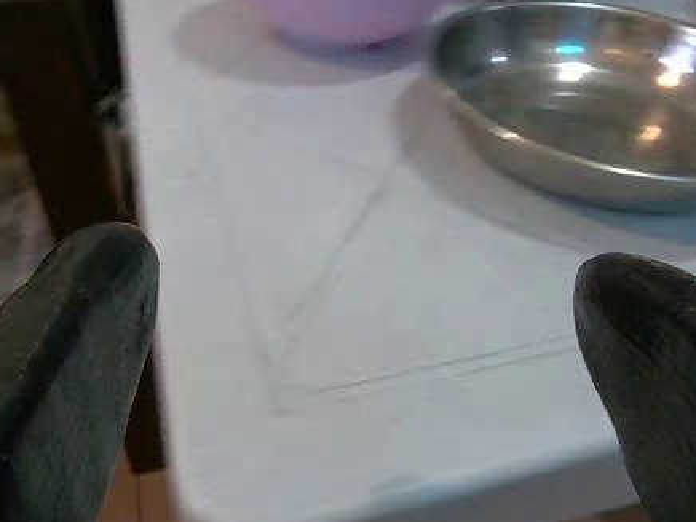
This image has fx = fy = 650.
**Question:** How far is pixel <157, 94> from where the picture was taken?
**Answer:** 30.9 cm

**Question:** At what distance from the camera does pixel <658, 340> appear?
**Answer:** 7.9 cm

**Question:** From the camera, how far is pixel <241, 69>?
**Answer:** 33.3 cm

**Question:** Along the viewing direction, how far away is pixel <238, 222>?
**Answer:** 23.7 cm

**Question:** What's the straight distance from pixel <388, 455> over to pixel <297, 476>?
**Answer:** 2.4 cm

